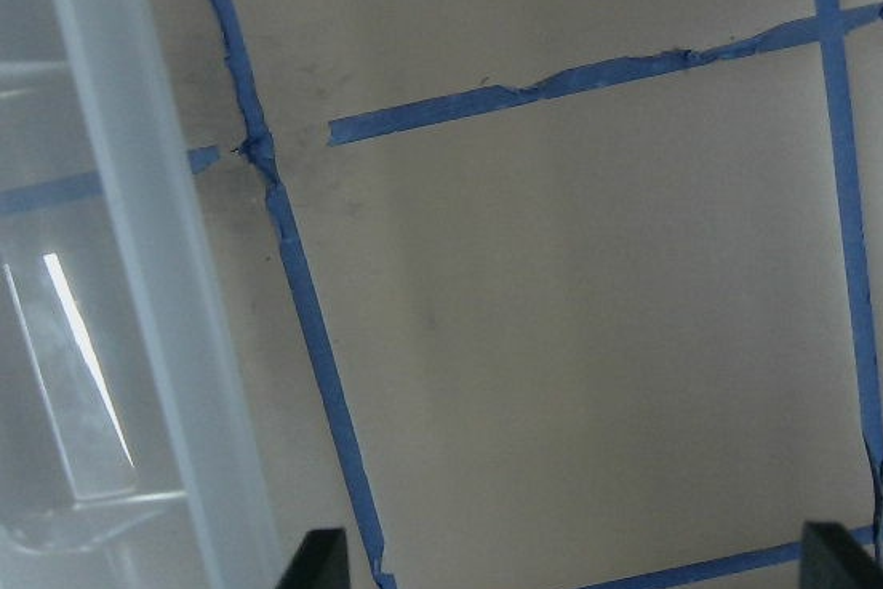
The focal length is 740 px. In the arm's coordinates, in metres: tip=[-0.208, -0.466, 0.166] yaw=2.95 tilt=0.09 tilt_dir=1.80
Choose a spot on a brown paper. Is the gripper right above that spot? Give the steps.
Brown paper: at (608, 292)
Going straight down, the gripper lands at: (529, 339)
Error right in the image ≈ 0.036 m
Error up in the image ≈ 0.021 m
Image right, in the arm's axes = (cos(yaw), sin(yaw)) = (cos(2.95), sin(2.95)) = (-0.982, 0.190)
Image up, in the arm's axes = (-sin(yaw), cos(yaw)) = (-0.190, -0.982)
Move = error right × image right + error up × image up = 0.036 × (-0.982, 0.190) + 0.021 × (-0.190, -0.982) = (-0.039, -0.014) m
Target = tip + move = (-0.208, -0.466) + (-0.039, -0.014) = (-0.247, -0.480) m
Length of the move = √((-0.039)² + (-0.014)²) = 0.041 m
Lined up (within 0.02 m)? 0.041 ≥ 0.02, so no
